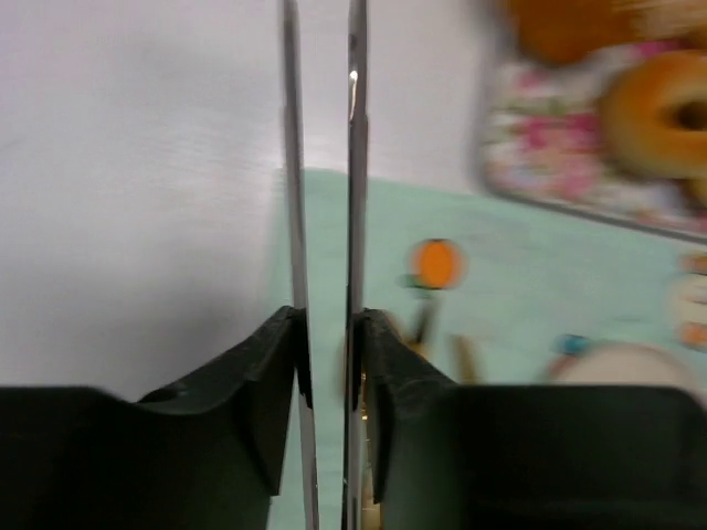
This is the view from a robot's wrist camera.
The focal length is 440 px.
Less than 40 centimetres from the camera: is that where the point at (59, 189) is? yes
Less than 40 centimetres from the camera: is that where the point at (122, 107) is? yes
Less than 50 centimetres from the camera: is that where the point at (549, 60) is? yes
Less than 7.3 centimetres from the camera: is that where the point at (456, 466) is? yes
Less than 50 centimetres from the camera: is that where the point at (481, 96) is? yes
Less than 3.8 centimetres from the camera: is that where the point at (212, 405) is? no
